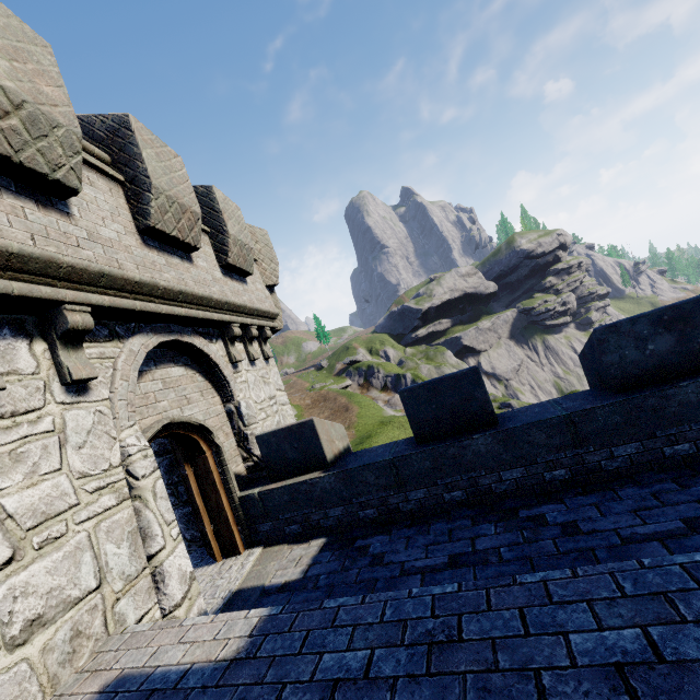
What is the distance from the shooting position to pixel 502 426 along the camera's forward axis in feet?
17.6

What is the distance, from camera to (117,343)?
4.89 m

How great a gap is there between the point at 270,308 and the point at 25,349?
6925 millimetres

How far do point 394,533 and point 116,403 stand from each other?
4.39 metres

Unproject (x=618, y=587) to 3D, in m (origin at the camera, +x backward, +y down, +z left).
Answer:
(-2.05, 1.39, -1.57)

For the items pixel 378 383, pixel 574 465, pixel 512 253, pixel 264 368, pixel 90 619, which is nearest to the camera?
pixel 90 619

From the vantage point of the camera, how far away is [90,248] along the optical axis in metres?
4.35

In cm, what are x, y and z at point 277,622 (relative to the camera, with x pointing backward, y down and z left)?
(-280, 218, 58)

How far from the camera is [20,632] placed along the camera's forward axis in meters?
2.85

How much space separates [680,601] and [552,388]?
78123 millimetres

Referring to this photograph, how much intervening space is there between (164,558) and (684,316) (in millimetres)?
7350

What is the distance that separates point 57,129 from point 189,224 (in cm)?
250

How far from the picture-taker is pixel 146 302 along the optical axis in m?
5.21

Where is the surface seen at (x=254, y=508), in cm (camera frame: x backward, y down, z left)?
(-662, 299, 181)

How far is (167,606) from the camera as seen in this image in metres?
4.11

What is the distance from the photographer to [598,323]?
78.1m

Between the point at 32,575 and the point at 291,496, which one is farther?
the point at 291,496

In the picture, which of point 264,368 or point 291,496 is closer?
point 291,496

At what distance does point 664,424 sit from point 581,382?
7719 centimetres

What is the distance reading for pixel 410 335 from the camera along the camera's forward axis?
245ft

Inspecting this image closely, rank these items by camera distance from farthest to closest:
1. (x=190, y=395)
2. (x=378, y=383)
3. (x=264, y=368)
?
1. (x=378, y=383)
2. (x=264, y=368)
3. (x=190, y=395)

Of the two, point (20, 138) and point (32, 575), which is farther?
point (20, 138)

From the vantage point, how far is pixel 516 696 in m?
1.68
